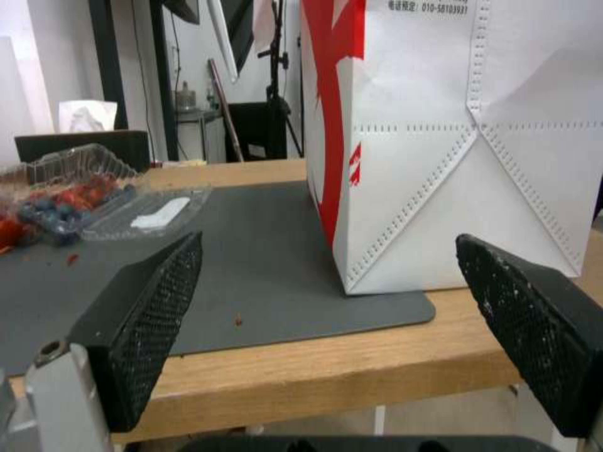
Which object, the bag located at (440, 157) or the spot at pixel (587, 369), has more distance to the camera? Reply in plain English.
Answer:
Comparing the spot at pixel (587, 369) and the bag located at (440, 157), the more distant object is the bag located at (440, 157).
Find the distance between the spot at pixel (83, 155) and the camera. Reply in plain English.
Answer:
The range from the camera to the spot at pixel (83, 155) is 47.0 cm.
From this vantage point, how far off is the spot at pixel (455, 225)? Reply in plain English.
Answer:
From the viewpoint of this photo, the spot at pixel (455, 225) is 22.2 cm away.
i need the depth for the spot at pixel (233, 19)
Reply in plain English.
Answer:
The depth of the spot at pixel (233, 19) is 121.6 cm.
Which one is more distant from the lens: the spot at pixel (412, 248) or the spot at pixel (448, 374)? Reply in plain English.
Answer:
Of the spot at pixel (412, 248) and the spot at pixel (448, 374), the more distant from the viewpoint is the spot at pixel (412, 248).
